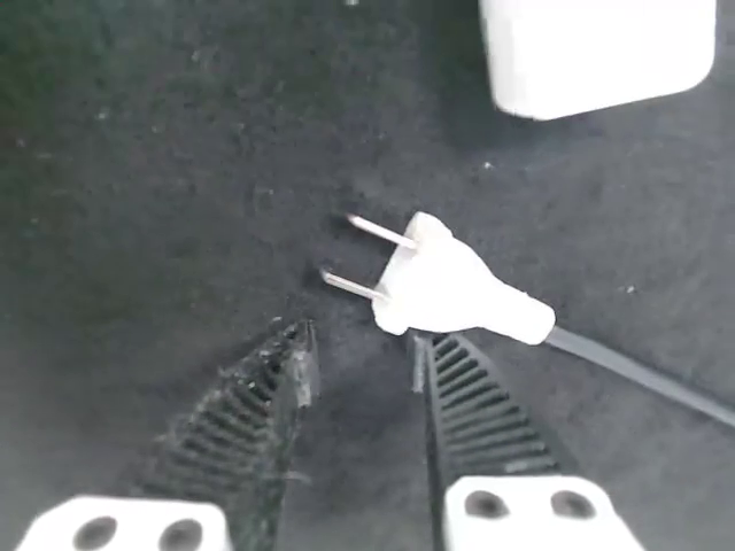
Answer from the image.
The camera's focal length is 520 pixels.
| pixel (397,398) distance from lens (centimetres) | 12.9 |
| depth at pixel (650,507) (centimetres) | 14.9 |
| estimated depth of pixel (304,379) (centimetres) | 11.6 |
